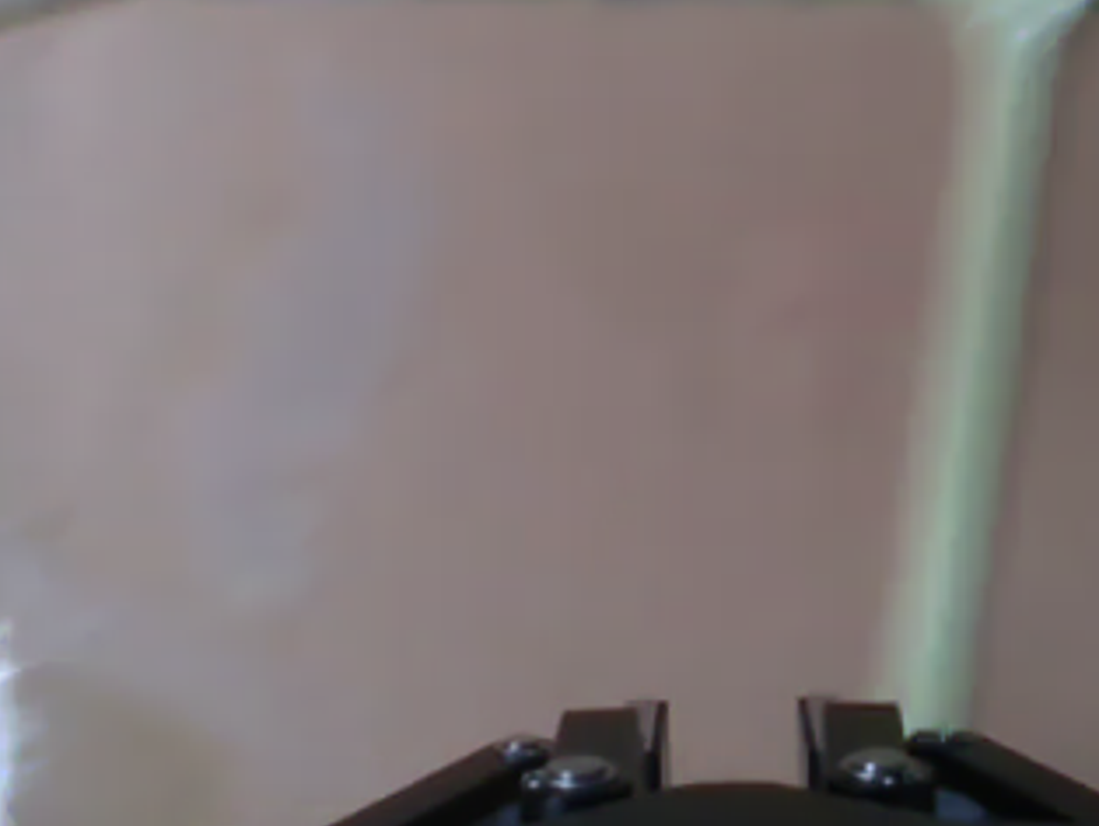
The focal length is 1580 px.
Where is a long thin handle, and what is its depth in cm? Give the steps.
Location: (1009, 43)
Endpoints: (927, 358), (1017, 371)
Size in pixels = sqrt((1017 - 927)**2 + (371 - 358)**2) = 91 px
Physical size ~ 1.7 cm
Depth = focal length * physical size / size in pixels = 1580 * 1.7 / 91 = 29.5 cm
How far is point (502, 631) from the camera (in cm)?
30.6
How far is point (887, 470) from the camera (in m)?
0.303
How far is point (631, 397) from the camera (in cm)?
30.3
